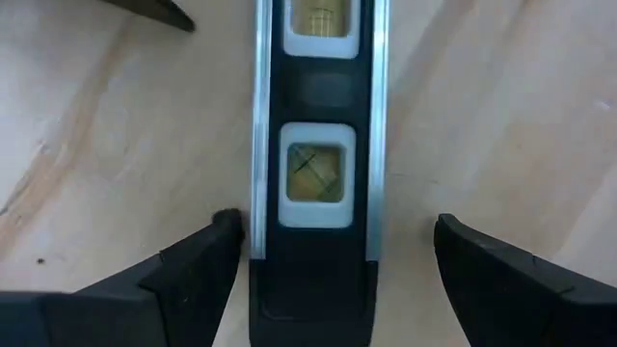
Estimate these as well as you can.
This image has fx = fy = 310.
Prompt: I want to know how far the point at 65,309 is from the camera. (in m) Format: JSON
Response: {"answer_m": 0.038}

Prompt: Can you tell how far the point at 128,66 is from the camera in m? Format: JSON
Response: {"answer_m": 0.100}

Prompt: Find the distance between the point at 549,40 and the camera. (in m) Format: JSON
Response: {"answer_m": 0.111}

